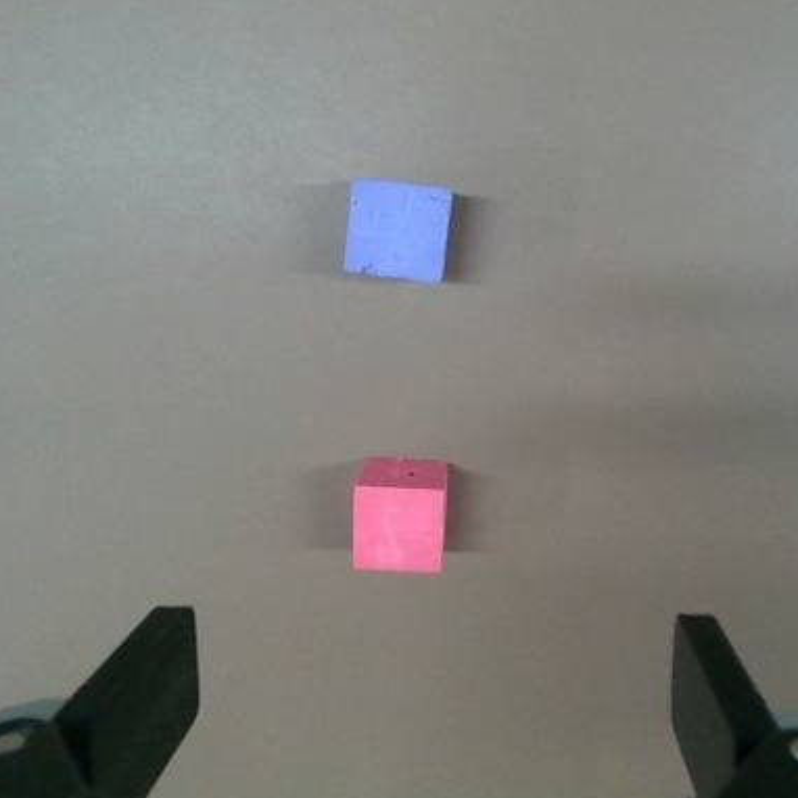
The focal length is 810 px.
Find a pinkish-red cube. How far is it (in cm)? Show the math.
Position in the image: (400, 491)
Edges: (397, 569), (402, 458)
Apparent span = √((402 - 397)² + (569 - 458)²) = 111 px
Real span ≈ 7.7 cm
Distance = focal length × real span / apparent span = 810 × 7.7 / 111 = 56.2 cm
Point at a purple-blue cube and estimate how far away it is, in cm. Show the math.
Position in the image: (400, 220)
Edges: (349, 225), (447, 235)
Apparent span = √((447 - 349)² + (235 - 225)²) = 99 px
Real span ≈ 6.1 cm
Distance = focal length × real span / apparent span = 810 × 6.1 / 99 = 49.9 cm
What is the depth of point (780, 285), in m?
0.571
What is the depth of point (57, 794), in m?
0.092
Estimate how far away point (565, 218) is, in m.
0.561
